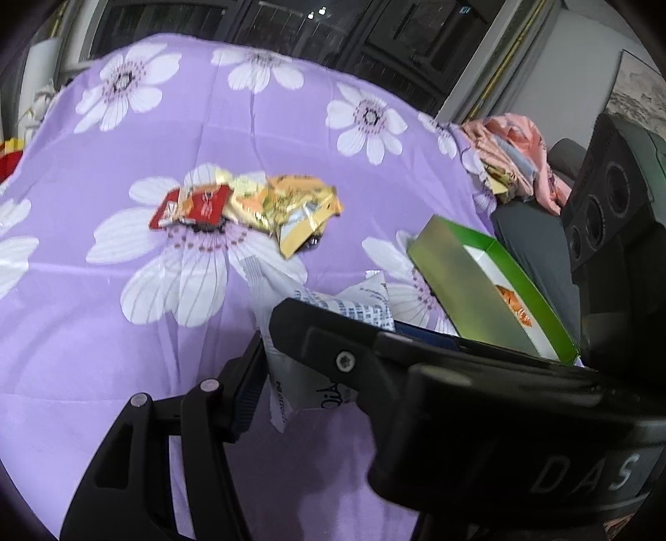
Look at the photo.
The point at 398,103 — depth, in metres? approx. 0.61 metres
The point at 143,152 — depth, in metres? approx. 0.27 metres
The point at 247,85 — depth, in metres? approx. 0.40 metres
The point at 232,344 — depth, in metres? approx. 0.16 metres
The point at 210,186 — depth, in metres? approx. 0.23 metres
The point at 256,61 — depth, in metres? approx. 0.40 metres
